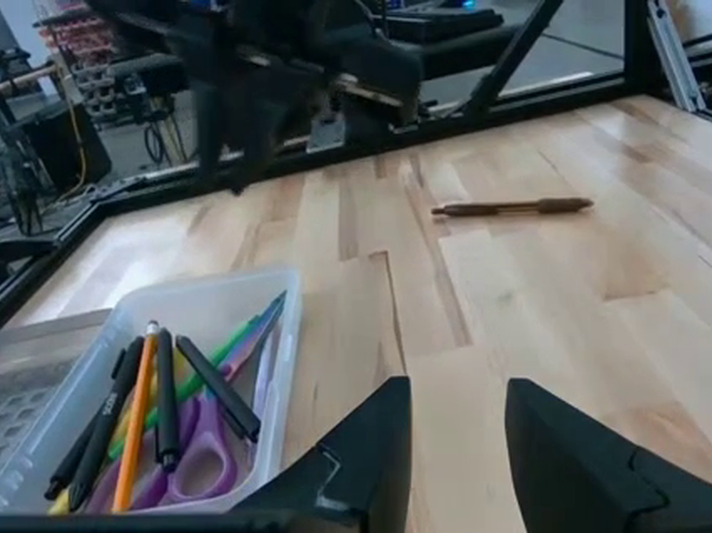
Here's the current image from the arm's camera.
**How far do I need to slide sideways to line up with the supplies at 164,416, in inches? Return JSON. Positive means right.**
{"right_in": -5.8}

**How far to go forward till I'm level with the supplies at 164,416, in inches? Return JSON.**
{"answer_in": 6.4}

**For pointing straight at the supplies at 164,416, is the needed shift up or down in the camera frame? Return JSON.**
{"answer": "down"}

